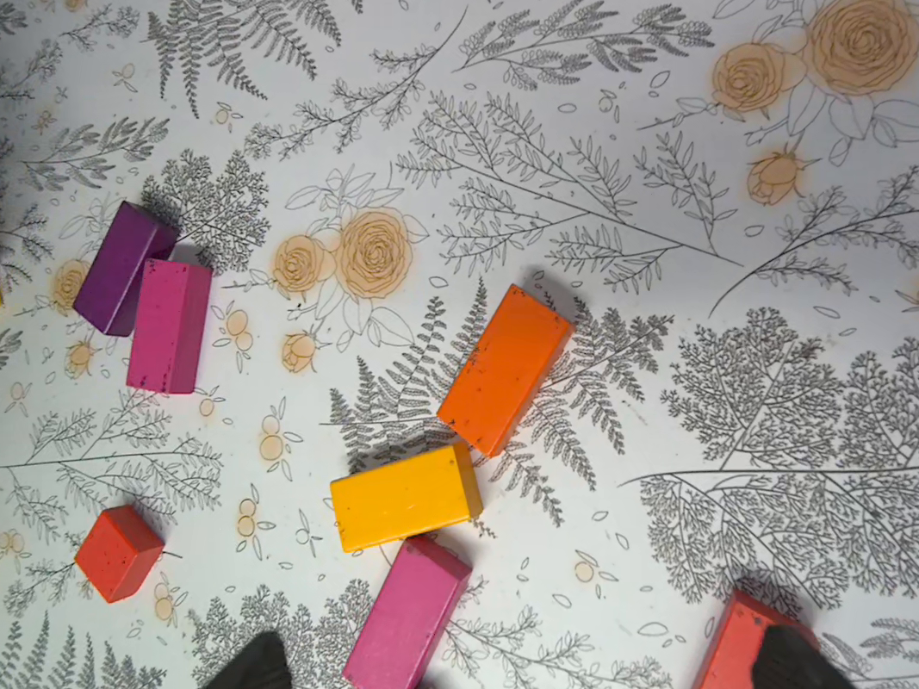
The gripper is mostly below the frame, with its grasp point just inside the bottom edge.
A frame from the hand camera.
the purple block @ (140, 238) left-right relation to gripper - Left.
the yellow block @ (399, 501) L-R distance from jaws - Left by 51 mm.
remaining stroke from the gripper tips to the yellow block @ (399, 501) - 123 mm.
the purple block @ (140, 238) forward separation from the fingertips along the approach axis - 216 mm.
